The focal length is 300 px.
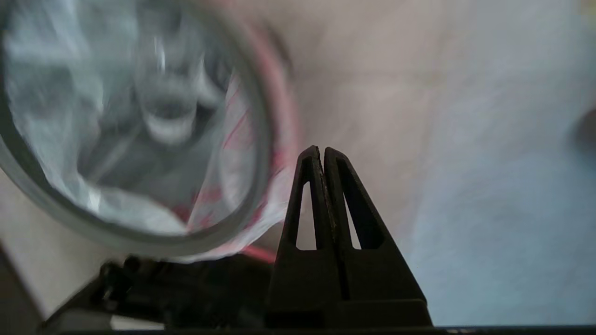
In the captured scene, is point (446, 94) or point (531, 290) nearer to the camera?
point (446, 94)

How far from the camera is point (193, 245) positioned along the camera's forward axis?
1.007 ft

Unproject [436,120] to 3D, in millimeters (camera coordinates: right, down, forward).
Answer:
(219, -80, 479)

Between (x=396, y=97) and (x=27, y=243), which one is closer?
(x=396, y=97)

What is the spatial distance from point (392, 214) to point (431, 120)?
0.191 m

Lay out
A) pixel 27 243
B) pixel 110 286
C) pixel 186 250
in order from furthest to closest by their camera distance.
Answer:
pixel 27 243, pixel 110 286, pixel 186 250

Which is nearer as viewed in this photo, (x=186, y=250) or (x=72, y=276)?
(x=186, y=250)

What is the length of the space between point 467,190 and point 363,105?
24.3 cm

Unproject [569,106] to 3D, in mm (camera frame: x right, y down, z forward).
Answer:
(407, -96, 448)

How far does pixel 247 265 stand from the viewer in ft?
1.786

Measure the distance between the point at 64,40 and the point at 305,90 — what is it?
30.9 cm

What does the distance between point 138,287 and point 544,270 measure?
0.733 meters

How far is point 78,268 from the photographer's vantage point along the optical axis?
0.753 metres

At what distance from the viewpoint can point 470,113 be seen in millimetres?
468

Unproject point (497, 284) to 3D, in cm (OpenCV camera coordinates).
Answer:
(40.6, 23.2, 61.2)

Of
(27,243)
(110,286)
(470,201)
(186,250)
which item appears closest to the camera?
(186,250)

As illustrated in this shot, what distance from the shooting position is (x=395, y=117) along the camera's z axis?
486 millimetres

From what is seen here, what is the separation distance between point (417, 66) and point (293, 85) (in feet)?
0.625

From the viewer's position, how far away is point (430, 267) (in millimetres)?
618

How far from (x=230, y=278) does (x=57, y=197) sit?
0.288m

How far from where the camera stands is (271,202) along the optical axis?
0.264 m

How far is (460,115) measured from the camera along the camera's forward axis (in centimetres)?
47.2

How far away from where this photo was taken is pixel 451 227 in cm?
56.8
